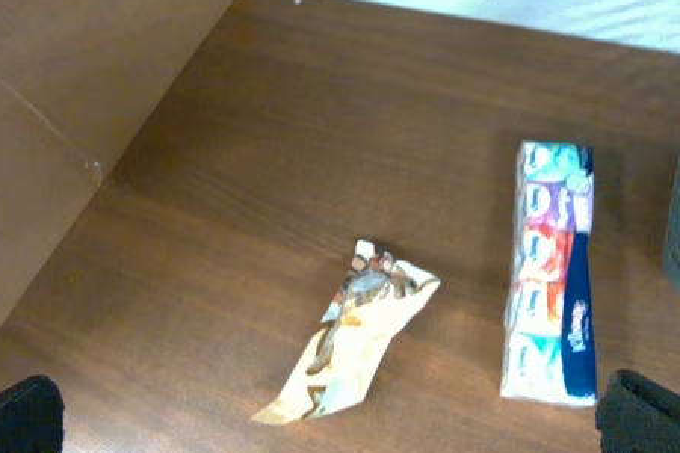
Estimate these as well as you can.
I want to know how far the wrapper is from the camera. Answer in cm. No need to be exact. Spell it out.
Forty-seven centimetres.

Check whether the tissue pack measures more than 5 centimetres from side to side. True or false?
True.

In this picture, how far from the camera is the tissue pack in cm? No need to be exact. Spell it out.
Forty-six centimetres.

